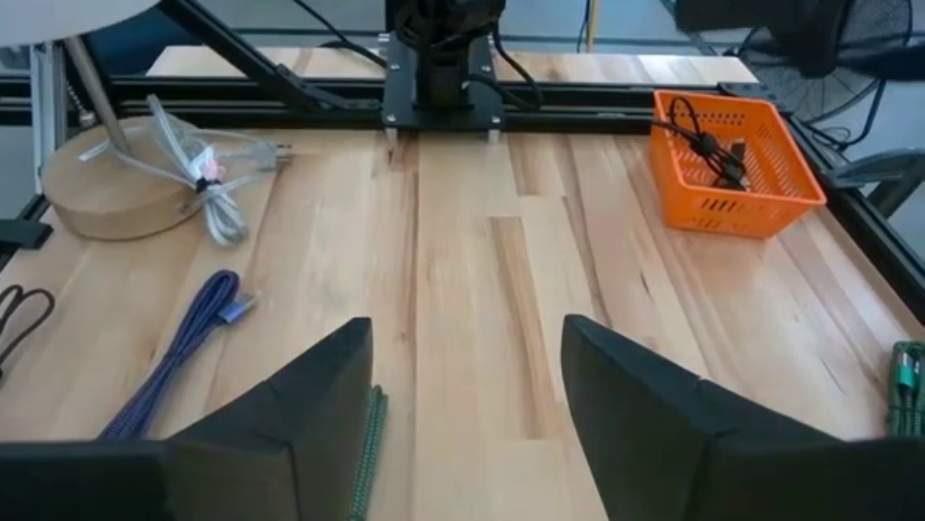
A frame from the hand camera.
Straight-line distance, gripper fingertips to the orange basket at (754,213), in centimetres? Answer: 41.0 cm
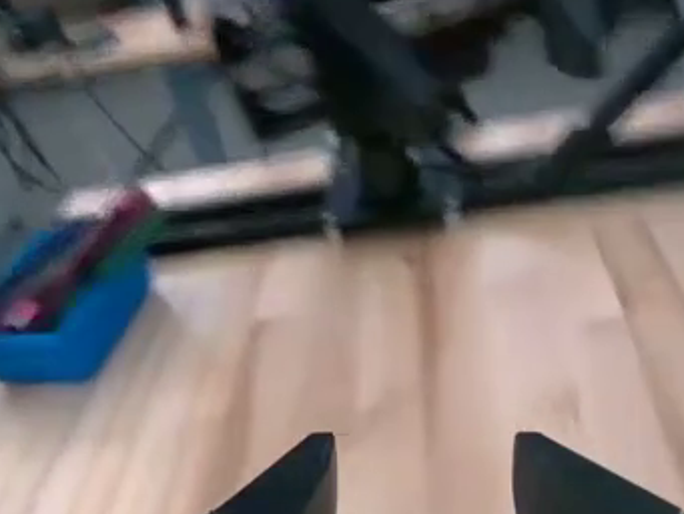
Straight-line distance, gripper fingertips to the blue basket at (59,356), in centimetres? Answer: 45.0 cm
